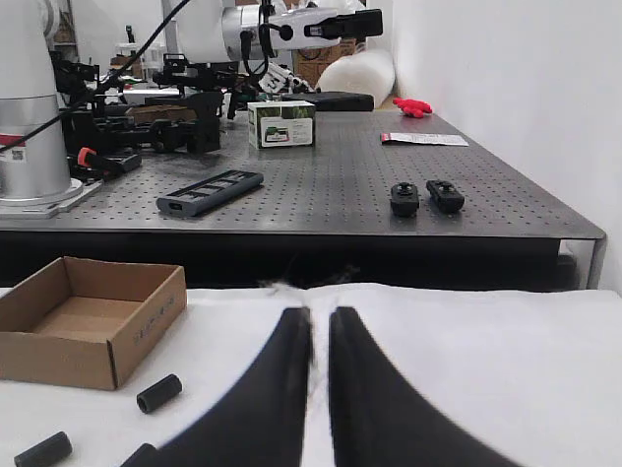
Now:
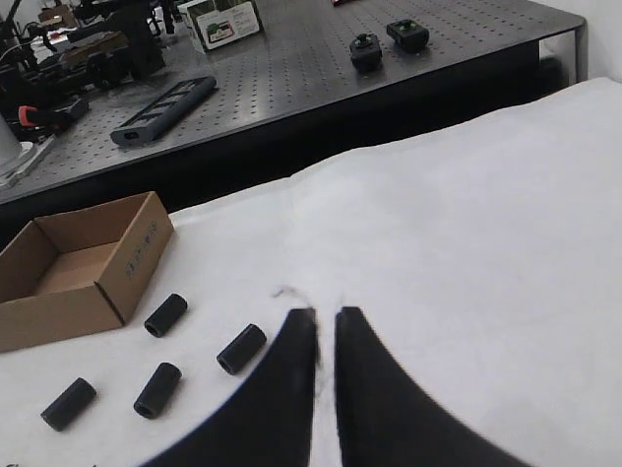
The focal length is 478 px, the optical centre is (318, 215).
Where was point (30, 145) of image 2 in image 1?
[78, 183]
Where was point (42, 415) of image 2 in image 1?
[16, 458]
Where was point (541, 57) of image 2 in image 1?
[560, 253]
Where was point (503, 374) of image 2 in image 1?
out of view
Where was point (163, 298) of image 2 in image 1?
[162, 374]
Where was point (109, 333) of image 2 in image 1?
[99, 393]
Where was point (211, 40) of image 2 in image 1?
[266, 140]
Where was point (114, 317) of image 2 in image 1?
[110, 379]
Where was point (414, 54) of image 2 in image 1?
[447, 215]
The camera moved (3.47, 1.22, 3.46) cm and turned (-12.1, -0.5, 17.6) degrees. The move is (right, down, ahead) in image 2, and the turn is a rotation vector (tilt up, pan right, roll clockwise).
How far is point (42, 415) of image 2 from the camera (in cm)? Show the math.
In image 1: (16, 458)
Lens distortion: small
With the camera's turn undone = (16, 458) rotated by (12.1, 0.5, -17.6) degrees = (114, 411)
Shift in x = 114 − 42 = 72 px
Pixels from centre = 114 − 318 = -204 px
Depth = (focal length × move right − pixels from centre × move ahead) ÷ shift = (478 × 3.47 − (-204) × 3.46) ÷ 72 = (1658.66 − (-705.84)) ÷ 72 = 2364.5 ÷ 72 = 32.8 cm
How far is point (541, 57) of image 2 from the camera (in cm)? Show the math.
In image 1: (560, 253)
Lens distortion: small
With the camera's turn undone = (560, 253) rotated by (12.1, 0.5, -17.6) degrees = (555, 75)
Shift in y = 75 − 57 = 18 px
Pixels from centre = 75 − 215 = -140 px
Depth = (focal length × move down − pixels from centre × move ahead) ÷ shift = (478 × 1.22 − (-140) × 3.46) ÷ 18 = (583.16 − (-484.4)) ÷ 18 = 1067.56 ÷ 18 = 59.3 cm
